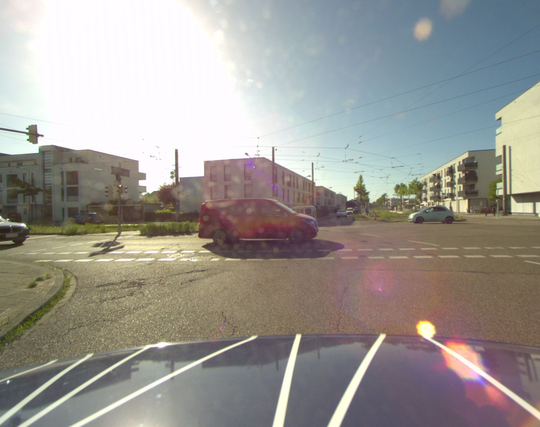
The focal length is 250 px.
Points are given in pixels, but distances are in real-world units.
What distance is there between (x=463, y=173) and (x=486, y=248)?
197ft

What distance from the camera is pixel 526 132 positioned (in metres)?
28.9

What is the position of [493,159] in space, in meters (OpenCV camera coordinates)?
(46.04, -11.05, 46.34)

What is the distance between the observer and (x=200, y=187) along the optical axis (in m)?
39.4

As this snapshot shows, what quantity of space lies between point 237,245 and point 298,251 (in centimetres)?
298

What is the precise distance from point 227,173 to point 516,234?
3373 centimetres

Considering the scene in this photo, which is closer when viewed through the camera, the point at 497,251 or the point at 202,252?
the point at 497,251

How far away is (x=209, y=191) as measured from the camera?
3898 cm

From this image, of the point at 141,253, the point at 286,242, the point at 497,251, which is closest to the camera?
the point at 497,251

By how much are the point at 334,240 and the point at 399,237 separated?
310cm

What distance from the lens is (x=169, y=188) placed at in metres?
45.6

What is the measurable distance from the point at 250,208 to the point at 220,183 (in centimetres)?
2890

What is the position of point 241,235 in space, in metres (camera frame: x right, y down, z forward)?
(-1.15, 0.89, 10.49)

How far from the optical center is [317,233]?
13.7 meters

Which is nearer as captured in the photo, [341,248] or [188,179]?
[341,248]

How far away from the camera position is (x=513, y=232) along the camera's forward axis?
10.8 m

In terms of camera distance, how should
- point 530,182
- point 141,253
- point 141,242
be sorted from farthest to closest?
point 530,182, point 141,242, point 141,253

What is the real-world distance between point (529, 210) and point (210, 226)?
145ft

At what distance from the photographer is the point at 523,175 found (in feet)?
97.5

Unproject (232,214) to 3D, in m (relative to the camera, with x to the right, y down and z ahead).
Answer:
(-1.62, 0.05, 11.17)

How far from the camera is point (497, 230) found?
38.8 feet

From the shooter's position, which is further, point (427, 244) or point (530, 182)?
point (530, 182)

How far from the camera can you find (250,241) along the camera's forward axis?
34.4ft
